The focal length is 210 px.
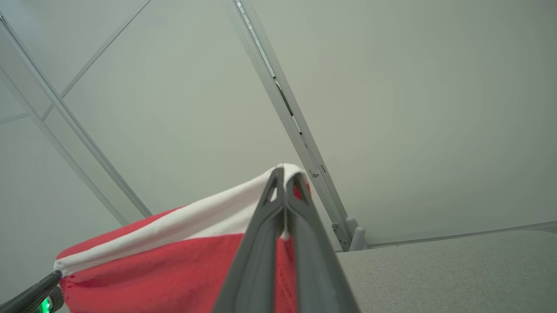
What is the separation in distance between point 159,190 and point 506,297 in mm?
1214

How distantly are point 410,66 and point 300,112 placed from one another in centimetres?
33.5

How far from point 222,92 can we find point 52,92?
86.3 cm

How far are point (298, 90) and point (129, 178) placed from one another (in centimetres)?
95.2

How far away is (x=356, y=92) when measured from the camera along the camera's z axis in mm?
650

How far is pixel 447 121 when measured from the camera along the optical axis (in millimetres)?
613

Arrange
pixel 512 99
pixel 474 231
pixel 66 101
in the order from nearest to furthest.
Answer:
pixel 512 99 → pixel 474 231 → pixel 66 101

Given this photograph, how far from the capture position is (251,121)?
0.78 meters

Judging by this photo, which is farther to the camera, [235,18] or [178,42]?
[178,42]

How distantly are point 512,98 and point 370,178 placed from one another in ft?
1.43

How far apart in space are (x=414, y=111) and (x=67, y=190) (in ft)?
4.85

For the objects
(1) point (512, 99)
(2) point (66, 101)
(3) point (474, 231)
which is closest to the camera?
(1) point (512, 99)

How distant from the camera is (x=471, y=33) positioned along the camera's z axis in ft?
1.68

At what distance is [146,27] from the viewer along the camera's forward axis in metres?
0.73

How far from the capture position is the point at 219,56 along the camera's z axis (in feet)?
2.34

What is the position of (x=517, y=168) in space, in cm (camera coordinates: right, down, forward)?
(71.1, 3.7, 61.0)

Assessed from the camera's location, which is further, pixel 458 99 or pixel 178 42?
pixel 178 42

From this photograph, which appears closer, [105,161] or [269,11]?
[269,11]

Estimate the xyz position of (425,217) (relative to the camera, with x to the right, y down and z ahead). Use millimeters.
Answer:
(525, 222, 760)

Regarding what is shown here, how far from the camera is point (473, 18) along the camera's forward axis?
0.50 metres

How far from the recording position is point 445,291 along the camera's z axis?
0.39 meters

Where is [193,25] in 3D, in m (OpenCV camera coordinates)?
(-0.278, -0.425, 0.691)

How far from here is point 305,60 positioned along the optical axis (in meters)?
0.65
